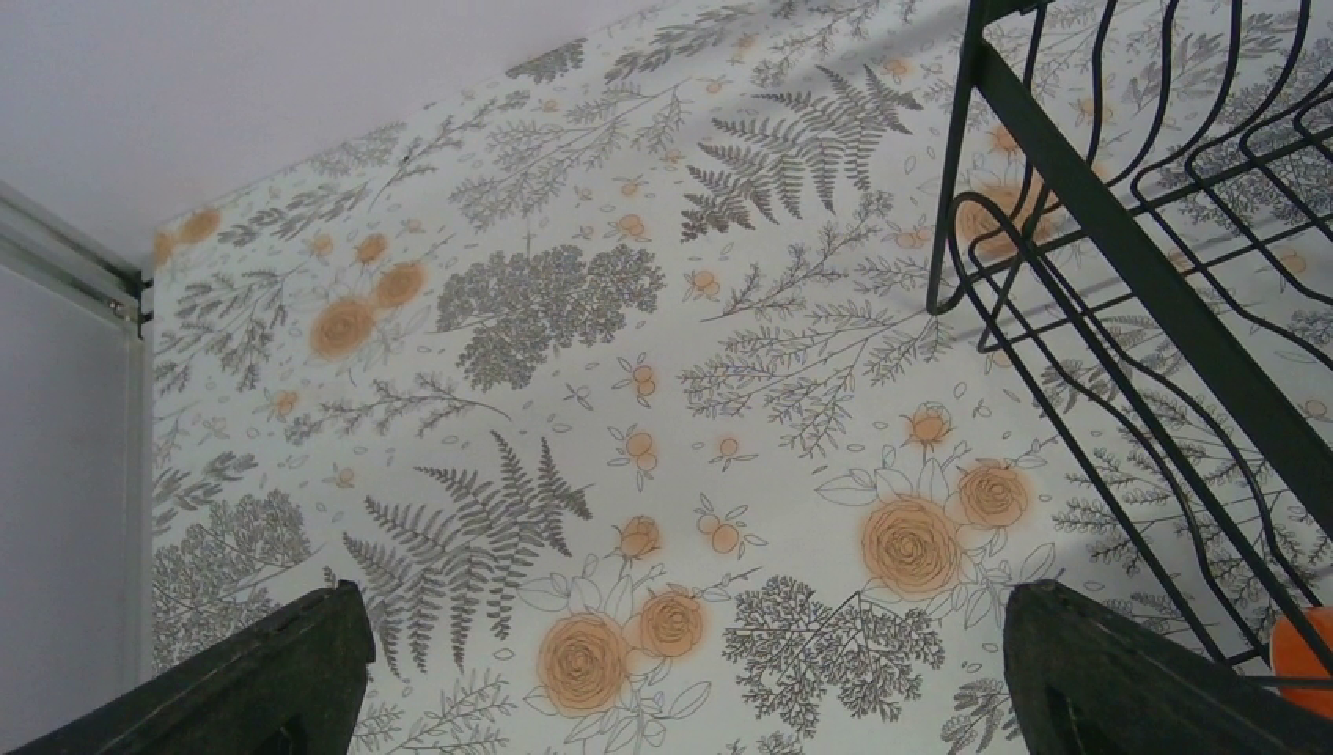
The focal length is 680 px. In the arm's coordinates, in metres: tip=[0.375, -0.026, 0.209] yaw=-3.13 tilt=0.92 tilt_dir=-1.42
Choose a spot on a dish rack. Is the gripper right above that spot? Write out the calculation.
Dish rack: at (1233, 172)
Going straight down, the gripper lands at: (773, 689)
Error right in the image ~ 0.236 m
Error up in the image ~ 0.223 m
Image right, in the arm's axes = (cos(yaw), sin(yaw)) = (cos(-3.13), sin(-3.13)) = (-1.000, -0.012)
Image up, in the arm's axes = (-sin(yaw), cos(yaw)) = (0.012, -1.000)
Move = error right * image right + error up * image up = 0.236 * (-1.000, -0.012) + 0.223 * (0.012, -1.000) = (-0.233, -0.226) m
Goal = tip + move = (0.375, -0.026) + (-0.233, -0.226) = (0.142, -0.252) m
Length of the move = sqrt((-0.233)**2 + (-0.226)**2) = 0.325 m
Lined up (within 0.02 m)? 0.325 >= 0.02, so no
